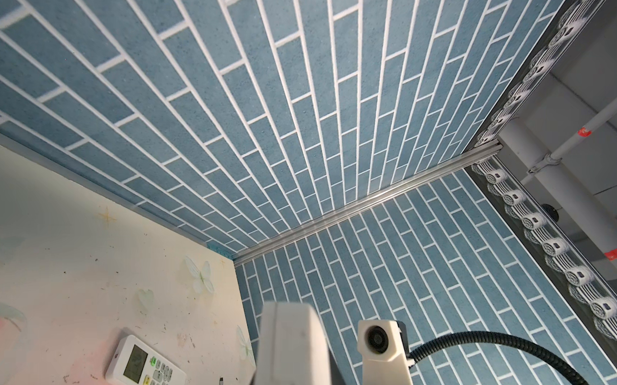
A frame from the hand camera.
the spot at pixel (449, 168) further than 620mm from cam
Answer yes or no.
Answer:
yes
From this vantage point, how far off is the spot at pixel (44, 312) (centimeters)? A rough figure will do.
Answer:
Estimated at 23cm.
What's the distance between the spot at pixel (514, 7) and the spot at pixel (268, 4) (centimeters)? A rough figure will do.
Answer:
Best guess: 41cm.
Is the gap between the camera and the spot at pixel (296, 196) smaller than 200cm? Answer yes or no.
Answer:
yes
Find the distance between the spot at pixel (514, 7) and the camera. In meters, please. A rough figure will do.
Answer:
I'd say 0.44m.
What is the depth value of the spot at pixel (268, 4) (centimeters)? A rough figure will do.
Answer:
Close to 30cm.
